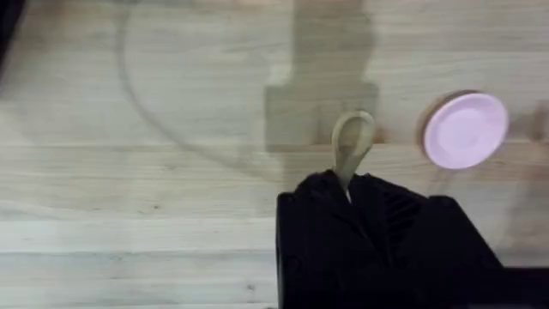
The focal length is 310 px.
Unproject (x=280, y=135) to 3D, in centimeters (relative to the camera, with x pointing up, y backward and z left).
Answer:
(2.3, -32.2, -0.8)

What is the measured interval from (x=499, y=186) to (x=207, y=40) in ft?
1.154

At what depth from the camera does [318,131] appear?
0.321 metres

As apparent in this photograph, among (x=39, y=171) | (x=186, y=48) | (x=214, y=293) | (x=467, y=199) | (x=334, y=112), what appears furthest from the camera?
(x=214, y=293)

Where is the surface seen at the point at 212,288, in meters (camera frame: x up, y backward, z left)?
(-0.172, -0.411, 0.078)

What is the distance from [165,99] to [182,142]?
0.153ft

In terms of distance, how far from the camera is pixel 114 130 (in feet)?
1.044

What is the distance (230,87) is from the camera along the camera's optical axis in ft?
0.987

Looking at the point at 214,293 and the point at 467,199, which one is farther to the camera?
the point at 214,293

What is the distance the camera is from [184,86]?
0.300m

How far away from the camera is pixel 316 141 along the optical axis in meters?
0.326

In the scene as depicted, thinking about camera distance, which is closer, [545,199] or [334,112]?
[334,112]

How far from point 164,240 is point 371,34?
1.049ft

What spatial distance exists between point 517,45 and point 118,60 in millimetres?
368

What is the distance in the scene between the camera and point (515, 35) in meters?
0.284

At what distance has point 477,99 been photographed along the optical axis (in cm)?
29.6

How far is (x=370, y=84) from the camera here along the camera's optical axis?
0.301 meters

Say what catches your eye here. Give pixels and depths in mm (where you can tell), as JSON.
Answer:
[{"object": "pink plate", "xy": [465, 129], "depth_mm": 316}, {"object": "utensil", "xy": [351, 146]}]
